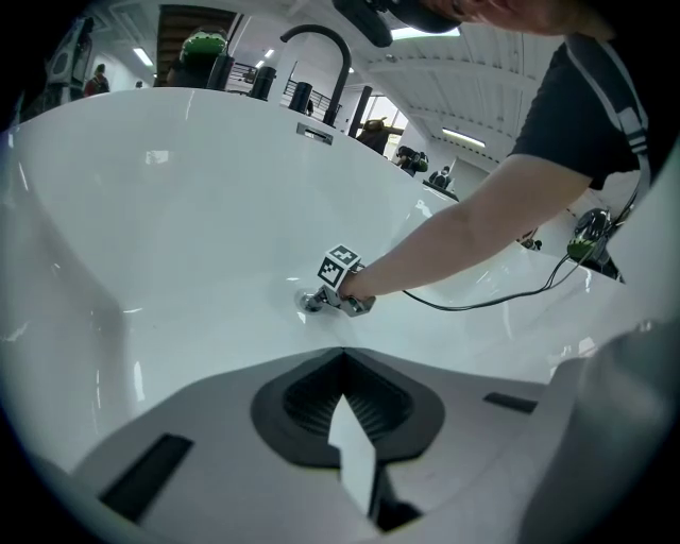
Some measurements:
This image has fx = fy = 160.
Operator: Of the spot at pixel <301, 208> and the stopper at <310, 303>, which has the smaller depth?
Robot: spot at pixel <301, 208>
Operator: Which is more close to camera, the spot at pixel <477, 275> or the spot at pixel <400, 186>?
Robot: spot at pixel <400, 186>
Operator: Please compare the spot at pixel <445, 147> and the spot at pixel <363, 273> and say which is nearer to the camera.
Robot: spot at pixel <363, 273>
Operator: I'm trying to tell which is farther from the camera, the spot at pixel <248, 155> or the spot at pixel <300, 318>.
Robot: spot at pixel <300, 318>
